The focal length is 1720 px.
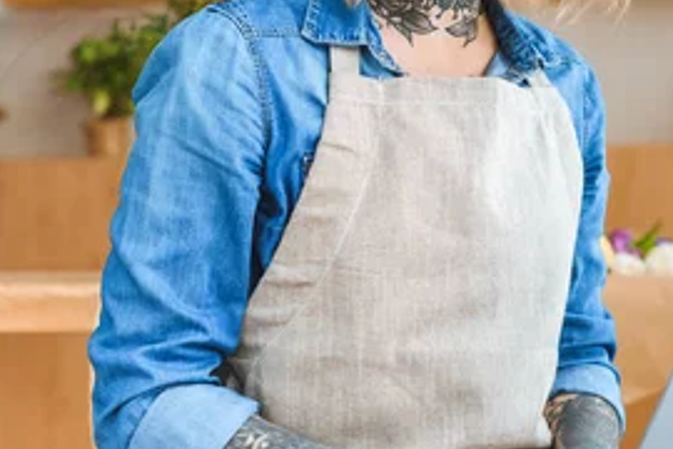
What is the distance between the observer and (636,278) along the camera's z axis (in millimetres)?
2735

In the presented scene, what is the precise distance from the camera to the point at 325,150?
1365mm

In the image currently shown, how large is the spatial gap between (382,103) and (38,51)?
159 inches

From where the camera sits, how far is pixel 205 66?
52.4 inches

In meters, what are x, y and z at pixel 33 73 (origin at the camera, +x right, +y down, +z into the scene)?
(-0.91, -0.46, 5.31)

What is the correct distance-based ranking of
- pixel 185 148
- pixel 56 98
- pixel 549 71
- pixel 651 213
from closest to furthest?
pixel 185 148
pixel 549 71
pixel 651 213
pixel 56 98

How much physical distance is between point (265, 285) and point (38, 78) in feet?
13.3

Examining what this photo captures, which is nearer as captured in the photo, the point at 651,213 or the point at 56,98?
the point at 651,213

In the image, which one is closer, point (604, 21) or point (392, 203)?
point (392, 203)

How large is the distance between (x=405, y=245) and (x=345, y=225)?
0.16 ft

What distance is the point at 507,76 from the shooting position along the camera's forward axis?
1.52 m

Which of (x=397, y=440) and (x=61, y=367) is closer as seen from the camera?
(x=397, y=440)

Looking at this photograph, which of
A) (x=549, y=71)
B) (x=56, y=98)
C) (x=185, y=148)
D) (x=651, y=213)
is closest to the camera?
(x=185, y=148)

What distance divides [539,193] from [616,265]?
155 centimetres

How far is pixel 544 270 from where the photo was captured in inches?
55.2

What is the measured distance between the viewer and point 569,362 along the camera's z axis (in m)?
1.59

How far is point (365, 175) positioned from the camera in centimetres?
136

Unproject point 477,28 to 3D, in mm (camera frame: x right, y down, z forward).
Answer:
(126, -175, 1533)

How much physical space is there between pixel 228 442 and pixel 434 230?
230 mm

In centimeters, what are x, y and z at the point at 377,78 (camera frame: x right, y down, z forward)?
(3, -12, 142)

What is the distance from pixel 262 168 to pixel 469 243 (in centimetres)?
17

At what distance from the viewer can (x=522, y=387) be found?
1391mm

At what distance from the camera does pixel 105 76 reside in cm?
500
